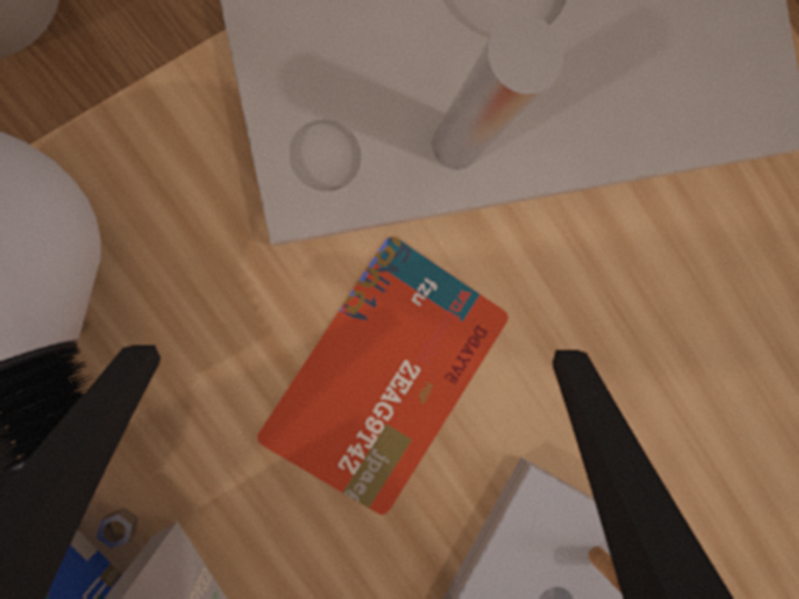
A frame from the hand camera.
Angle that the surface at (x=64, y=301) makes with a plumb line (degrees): 12
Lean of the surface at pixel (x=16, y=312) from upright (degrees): 39
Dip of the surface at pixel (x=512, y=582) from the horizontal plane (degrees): 0
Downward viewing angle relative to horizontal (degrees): 82
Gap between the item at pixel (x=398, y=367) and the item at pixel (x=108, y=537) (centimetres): 5
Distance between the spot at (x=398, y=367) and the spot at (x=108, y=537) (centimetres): 11
